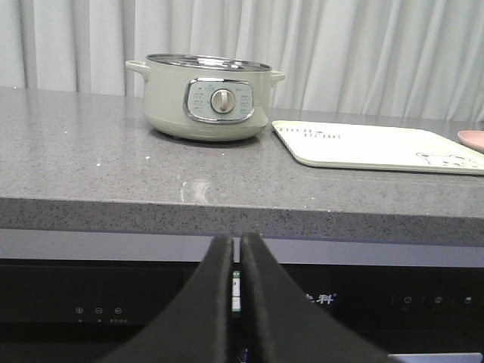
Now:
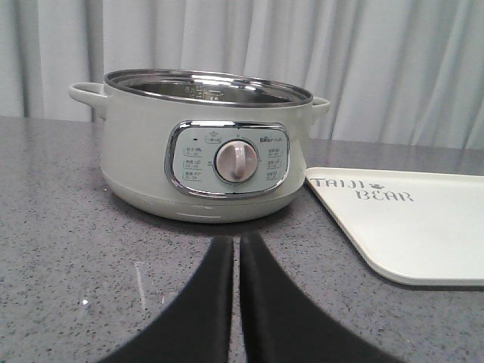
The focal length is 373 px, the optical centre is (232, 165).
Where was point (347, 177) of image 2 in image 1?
[301, 126]
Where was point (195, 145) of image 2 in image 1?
[200, 92]
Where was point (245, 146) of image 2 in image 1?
[227, 92]
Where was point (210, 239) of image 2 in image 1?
[209, 148]
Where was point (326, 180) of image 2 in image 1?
[287, 128]
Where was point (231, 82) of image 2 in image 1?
[223, 63]
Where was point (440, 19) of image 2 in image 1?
[379, 20]
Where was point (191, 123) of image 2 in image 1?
[197, 79]
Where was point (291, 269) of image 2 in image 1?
[252, 160]
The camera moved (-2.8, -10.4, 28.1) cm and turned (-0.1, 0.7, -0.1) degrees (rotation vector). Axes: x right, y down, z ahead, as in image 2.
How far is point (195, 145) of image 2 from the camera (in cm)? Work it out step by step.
Match in image 1: (200, 92)
Lens distortion: small
Corrected for the turn = (200, 92) rotated by (0.1, -0.7, 0.1) degrees = (196, 91)
Shift in y = 91 - 145 = -54 px
Pixels from centre = 91 - 165 = -74 px
Depth = (focal length · move down - pixels from centre · move ahead) / shift = (373 · (-10.4) - (-74) · 28.1) / (-54) = (-3879.2 - (-2079.4)) / (-54) = -1799.8 / (-54) = 33.3 cm
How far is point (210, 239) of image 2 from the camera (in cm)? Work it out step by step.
Match in image 1: (209, 148)
Lens distortion: small
Corrected for the turn = (209, 148) rotated by (0.1, -0.7, 0.1) degrees = (204, 147)
Shift in y = 147 - 239 = -92 px
Pixels from centre = 147 - 165 = -18 px
Depth = (focal length · move down - pixels from centre · move ahead) / shift = (373 · (-10.4) - (-18) · 28.1) / (-92) = (-3879.2 - (-505.8)) / (-92) = -3373.4 / (-92) = 36.7 cm
